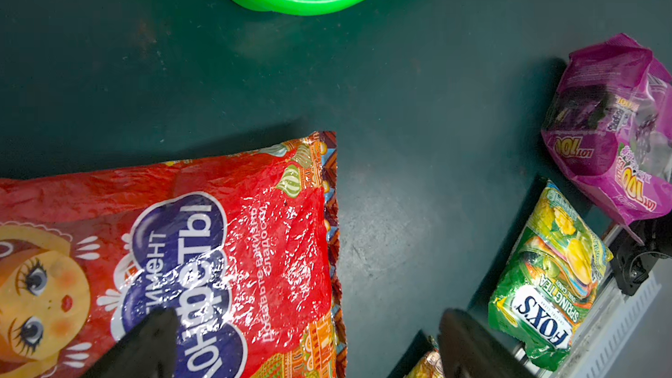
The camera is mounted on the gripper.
1. left or right of the jaws: the red candy bag at column 20, row 271
(A) left
(B) right
(A)
2. Along the gripper's forward direction, how far do the fingertips have left to the purple bag at column 615, row 125?
(A) 21 cm
(B) 15 cm
(A)
3. In the left-right direction, how far is the purple bag at column 615, row 125 from the fingers?
(A) right by 30 cm
(B) left by 30 cm
(A)
4. Along the approach vector, what's the offset from the TCP to the red candy bag at column 20, row 271?
(A) 4 cm
(B) 2 cm
(C) 7 cm
(A)
